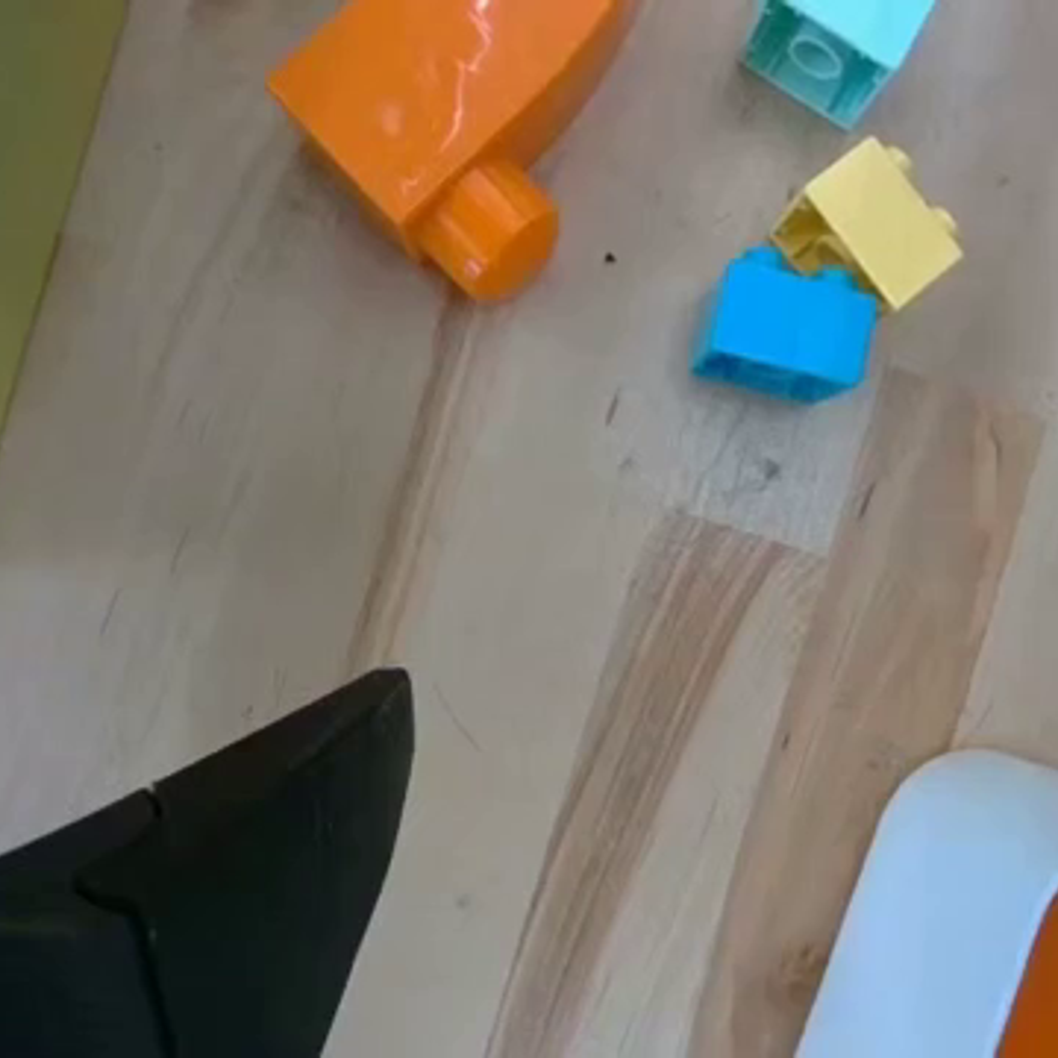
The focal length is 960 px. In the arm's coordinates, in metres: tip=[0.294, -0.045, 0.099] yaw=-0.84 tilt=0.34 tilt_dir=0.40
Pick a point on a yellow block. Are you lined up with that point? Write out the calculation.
Yellow block: pixel (880, 218)
Going straight down, the gripper lands at: (640, 607)
Gap right in the picture: about 0.047 m
Gap up in the picture: about 0.081 m
Picture right, in the arm's axes = (cos(yaw), sin(yaw)) = (cos(-0.84), sin(-0.84)) = (0.667, -0.745)
Picture up, in the arm's axes = (-sin(yaw), cos(yaw)) = (0.745, 0.667)
Move = gap right * picture right + gap up * picture up = 0.047 * (0.667, -0.745) + 0.081 * (0.745, 0.667) = (0.092, 0.019) m
Target = tip + move = (0.294, -0.045) + (0.092, 0.019) = (0.386, -0.026) m
Distance to move = sqrt(0.092^2 + 0.019^2) = 0.094 m
Lined up (within 0.02 m)? 0.094 >= 0.02, so no
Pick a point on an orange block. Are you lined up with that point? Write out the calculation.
Orange block: pixel (436, 107)
Going straight down, the gripper lands at: (640, 607)
Gap right in the picture: about -0.042 m
Gap up in the picture: about 0.100 m
Picture right, in the arm's axes = (cos(yaw), sin(yaw)) = (cos(-0.84), sin(-0.84)) = (0.667, -0.745)
Picture up, in the arm's axes = (-sin(yaw), cos(yaw)) = (0.745, 0.667)
Move = gap right * picture right + gap up * picture up = -0.042 * (0.667, -0.745) + 0.100 * (0.745, 0.667) = (0.046, 0.098) m
Target = tip + move = (0.294, -0.045) + (0.046, 0.098) = (0.340, 0.053) m
Distance to move = sqrt(0.046^2 + 0.098^2) = 0.108 m
Lined up (within 0.02 m)? 0.108 >= 0.02, so no
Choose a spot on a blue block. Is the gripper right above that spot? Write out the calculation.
Blue block: pixel (786, 324)
Going straight down, the gripper lands at: (640, 607)
Gap right in the picture: about 0.026 m
Gap up in the picture: about 0.060 m
Picture right, in the arm's axes = (cos(yaw), sin(yaw)) = (cos(-0.84), sin(-0.84)) = (0.667, -0.745)
Picture up, in the arm's axes = (-sin(yaw), cos(yaw)) = (0.745, 0.667)
Move = gap right * picture right + gap up * picture up = 0.026 * (0.667, -0.745) + 0.060 * (0.745, 0.667) = (0.062, 0.021) m
Target = tip + move = (0.294, -0.045) + (0.062, 0.021) = (0.356, -0.024) m
Distance to move = sqrt(0.062^2 + 0.021^2) = 0.065 m
Lined up (within 0.02 m)? 0.065 >= 0.02, so no
